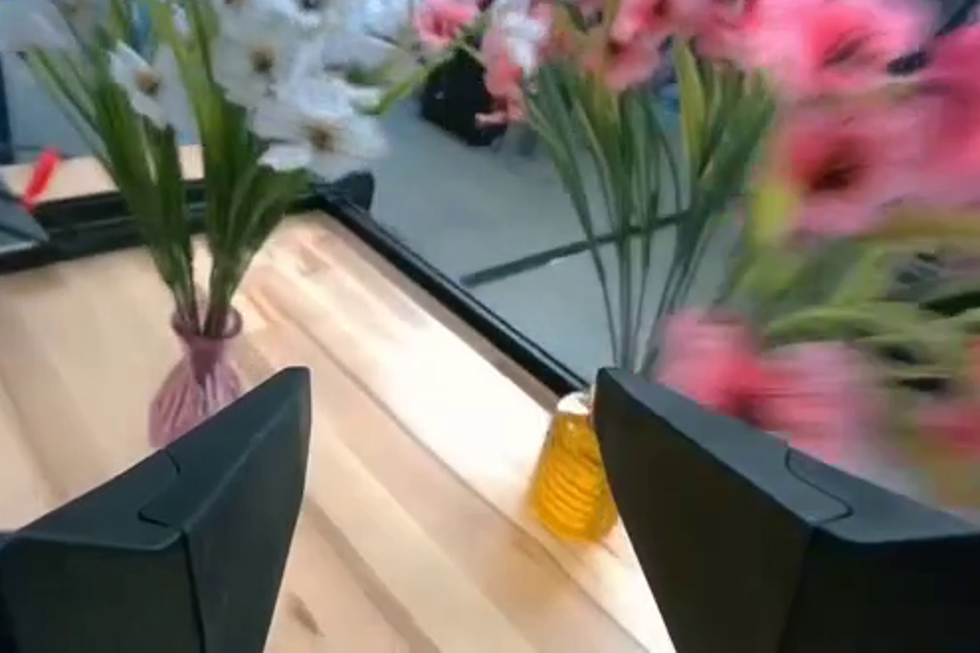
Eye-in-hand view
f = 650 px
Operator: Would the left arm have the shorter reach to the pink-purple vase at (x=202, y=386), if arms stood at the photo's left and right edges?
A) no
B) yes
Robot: B) yes
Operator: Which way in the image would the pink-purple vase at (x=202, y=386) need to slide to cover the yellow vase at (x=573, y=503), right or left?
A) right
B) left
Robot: A) right
